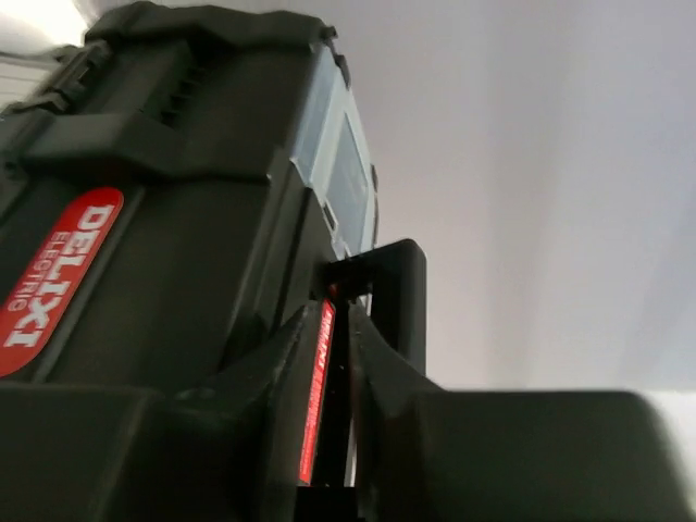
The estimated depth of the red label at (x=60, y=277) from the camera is 6 inches.
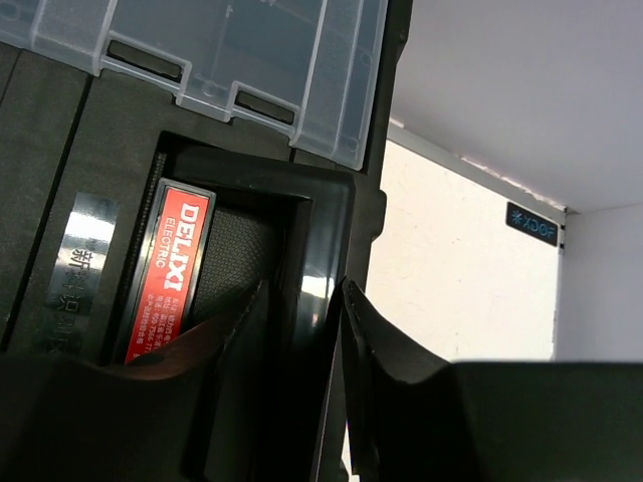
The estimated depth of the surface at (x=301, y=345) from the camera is 5 inches.
